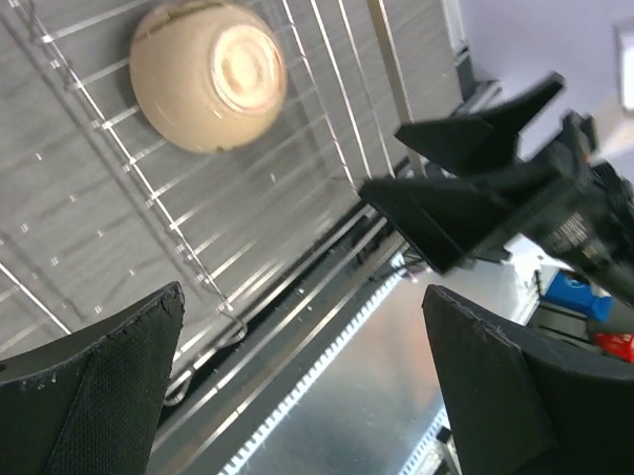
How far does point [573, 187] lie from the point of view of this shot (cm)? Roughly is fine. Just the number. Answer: 20
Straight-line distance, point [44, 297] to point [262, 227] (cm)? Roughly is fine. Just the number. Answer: 20
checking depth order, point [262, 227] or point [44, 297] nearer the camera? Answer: point [44, 297]
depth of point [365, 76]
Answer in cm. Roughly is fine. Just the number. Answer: 48
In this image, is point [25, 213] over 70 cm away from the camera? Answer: No.
